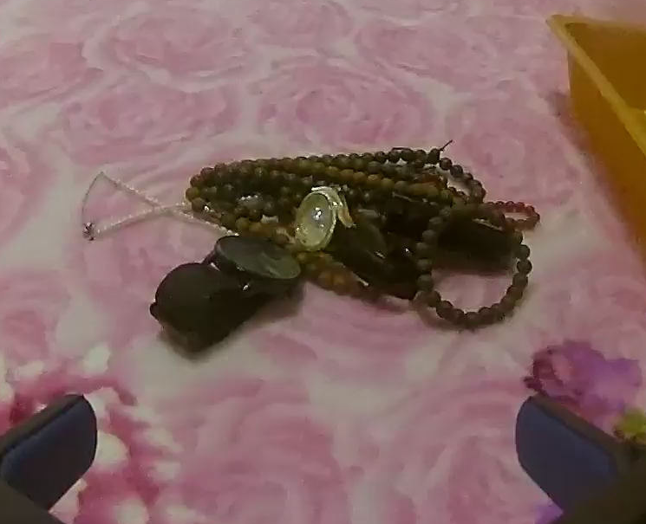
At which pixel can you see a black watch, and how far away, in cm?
(239, 277), 27.5 cm
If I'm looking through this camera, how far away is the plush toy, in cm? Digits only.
not visible
